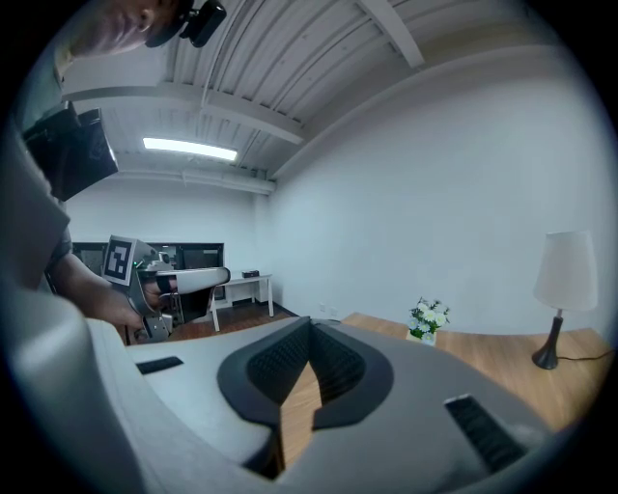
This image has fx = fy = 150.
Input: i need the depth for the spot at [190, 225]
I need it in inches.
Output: 83.1 in.
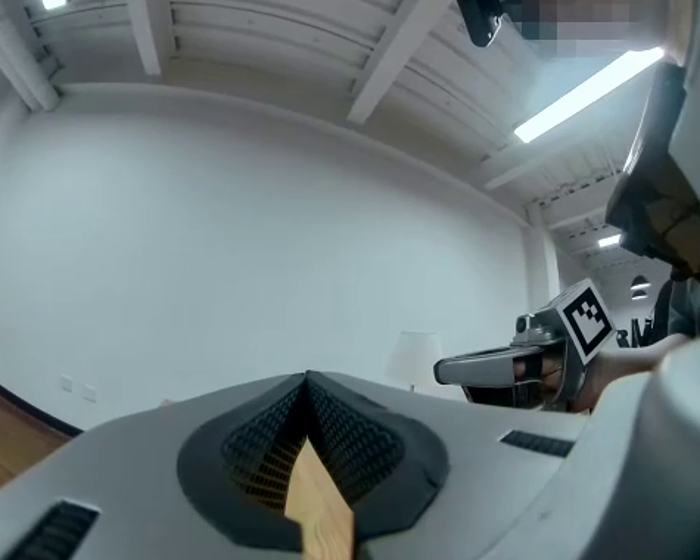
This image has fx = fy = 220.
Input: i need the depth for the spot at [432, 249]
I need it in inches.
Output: 67.4 in.
